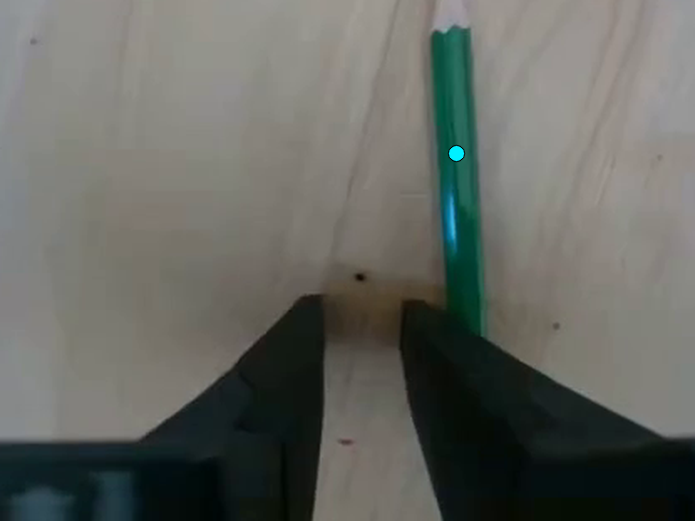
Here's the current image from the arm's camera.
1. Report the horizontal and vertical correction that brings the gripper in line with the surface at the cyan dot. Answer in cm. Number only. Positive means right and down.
0.9, -4.0
